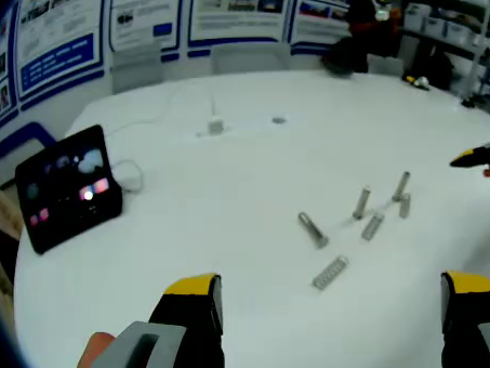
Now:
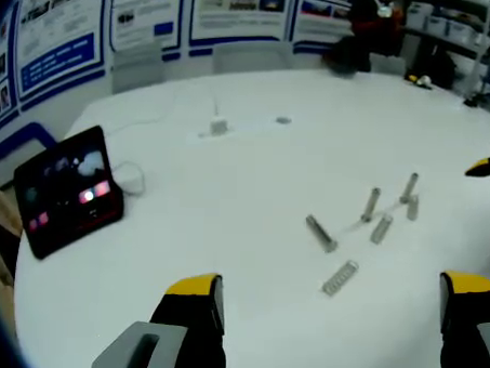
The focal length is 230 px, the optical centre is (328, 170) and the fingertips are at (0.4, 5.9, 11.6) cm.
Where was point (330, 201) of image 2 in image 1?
[323, 199]
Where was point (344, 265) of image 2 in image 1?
[334, 260]
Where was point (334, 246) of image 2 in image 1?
[325, 242]
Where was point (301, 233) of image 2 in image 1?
[293, 230]
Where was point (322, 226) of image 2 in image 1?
[315, 223]
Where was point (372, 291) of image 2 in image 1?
[362, 287]
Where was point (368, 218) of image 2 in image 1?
[359, 215]
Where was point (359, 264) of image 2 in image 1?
[350, 260]
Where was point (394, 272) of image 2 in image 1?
[384, 268]
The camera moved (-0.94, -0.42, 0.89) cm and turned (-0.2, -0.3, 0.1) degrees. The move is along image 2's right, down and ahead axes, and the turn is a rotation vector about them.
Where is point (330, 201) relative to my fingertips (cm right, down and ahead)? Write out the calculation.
Match in image 1: (323, 199)
Lens distortion: small
Corrected for the turn = (323, 199) rotated by (0.2, 0.3, -0.1) degrees = (324, 198)
Shift in x = 324 − 330 = -6 px, too small to triangulate
Depth by eye ≈ 35.7 cm
Right of the camera ≈ 0.4 cm
Down from the camera ≈ 5.0 cm
Offset = (right, down, depth) − fingertips = (0.4, 5.0, 35.7) − (0.4, 5.9, 11.6) = (0.0, -0.9, 24.1) cm
Between the fingers? no
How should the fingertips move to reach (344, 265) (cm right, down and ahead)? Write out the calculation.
Match in image 1: (334, 260)
Lens distortion: small
Corrected for the turn = (334, 260) rotated by (0.2, 0.3, -0.1) degrees = (335, 259)
Shift in x = 335 − 344 = -9 px, too small to triangulate
Depth by eye ≈ 26.3 cm
Right of the camera ≈ 2.0 cm
Down from the camera ≈ 11.7 cm
Offset = (right, down, depth) − fingertips = (2.0, 11.7, 26.3) − (0.4, 5.9, 11.6) = (1.6, 5.8, 14.7) cm
Between the fingers? no
